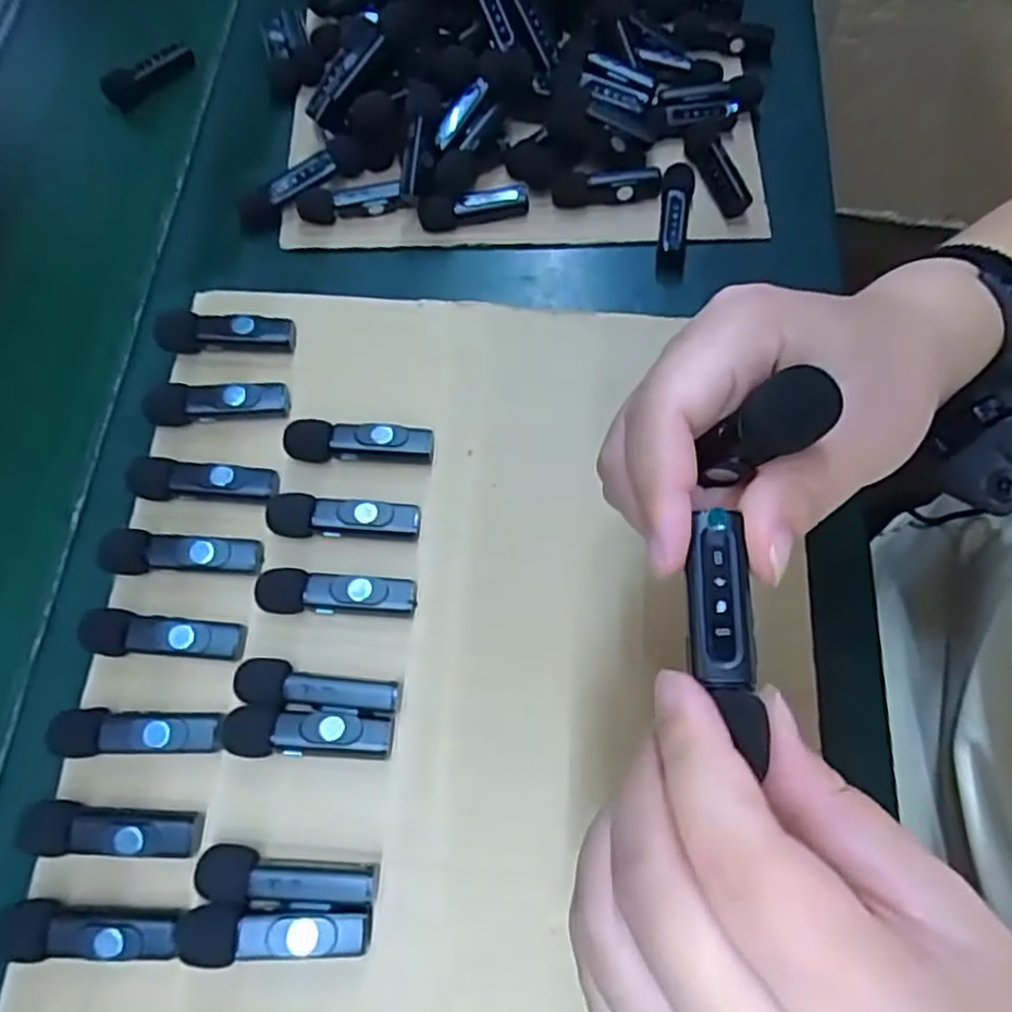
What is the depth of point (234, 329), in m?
0.35
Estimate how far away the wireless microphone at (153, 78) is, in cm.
50.5
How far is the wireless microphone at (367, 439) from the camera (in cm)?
33.4
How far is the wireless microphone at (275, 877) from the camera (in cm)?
27.5
